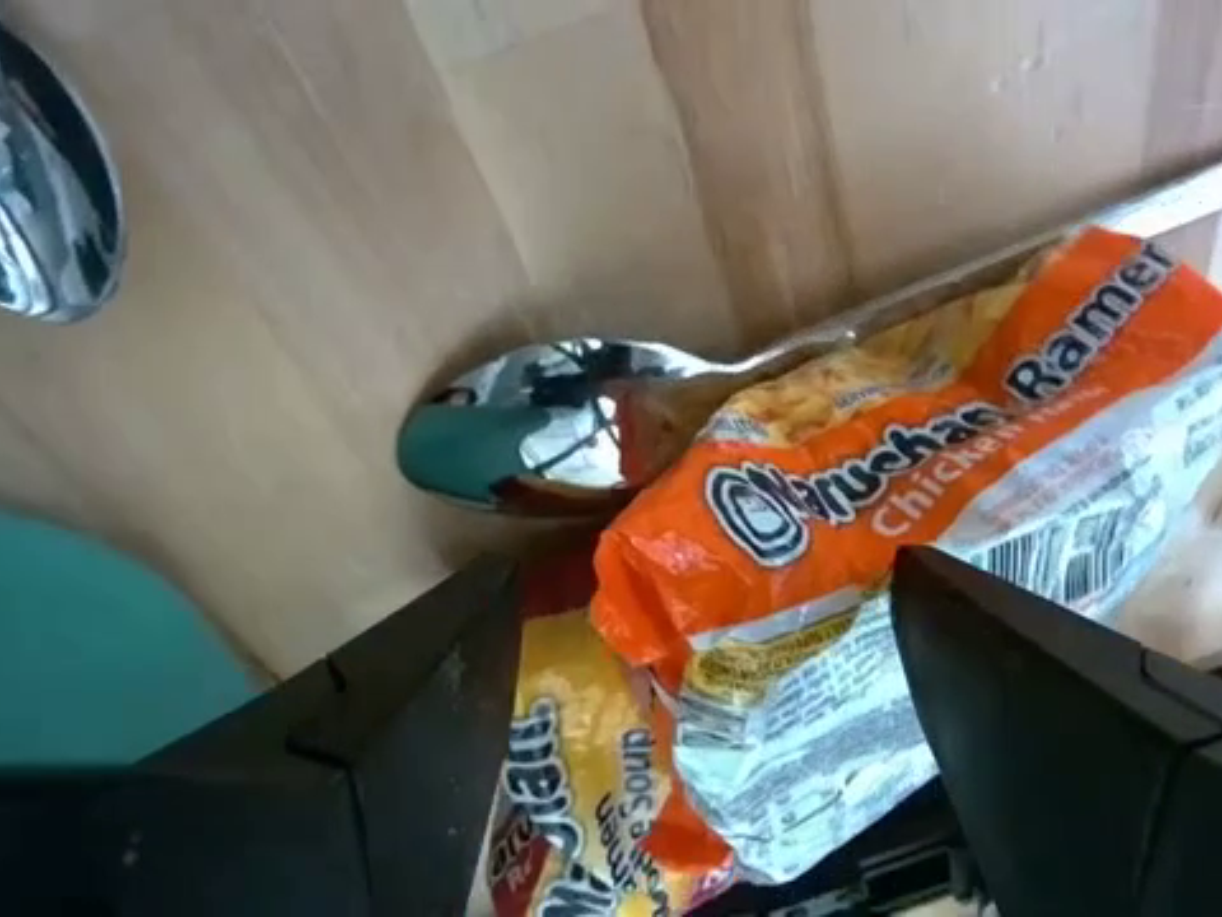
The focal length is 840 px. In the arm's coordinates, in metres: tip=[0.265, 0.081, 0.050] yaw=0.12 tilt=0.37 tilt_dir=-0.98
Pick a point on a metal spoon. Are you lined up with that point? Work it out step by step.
Metal spoon: pixel (520, 444)
Spot straight below the gripper: (706, 522)
Error right in the picture: about -0.026 m
Error up in the picture: about -0.012 m (as if seen from straight overhead; perspective puts the point's pixel above the landing spot)
Picture right, in the arm's axes = (cos(yaw), sin(yaw)) = (cos(0.12), sin(0.12)) = (0.993, 0.120)
Picture up, in the arm's axes = (-sin(yaw), cos(yaw)) = (-0.120, 0.993)
Move = error right * picture right + error up * picture up = -0.026 * (0.993, 0.120) + (-0.012) * (-0.120, 0.993) = (-0.024, -0.015) m
New position = tip + move = (0.265, 0.081) + (-0.024, -0.015) = (0.241, 0.066) m
Length of the move = sqrt((-0.024)^2 + (-0.015)^2) = 0.028 m
Lined up (within 0.02 m)? 0.028 >= 0.02, so no
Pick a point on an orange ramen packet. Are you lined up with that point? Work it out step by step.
Orange ramen packet: pixel (826, 566)
Spot straight below the gripper: (706, 522)
Error right in the picture: about 0.017 m
Error up in the picture: about -0.005 m
Picture right, in the arm's axes = (cos(yaw), sin(yaw)) = (cos(0.12), sin(0.12)) = (0.993, 0.120)
Picture up, in the arm's axes = (-sin(yaw), cos(yaw)) = (-0.120, 0.993)
Move = error right * picture right + error up * picture up = 0.017 * (0.993, 0.120) + (-0.005) * (-0.120, 0.993) = (0.017, -0.003) m
New position = tip + move = (0.265, 0.081) + (0.017, -0.003) = (0.282, 0.078) m
Length of the move = sqrt(0.017^2 + (-0.003)^2) = 0.017 m
Lined up (within 0.02 m)? 0.017 < 0.02, so yes
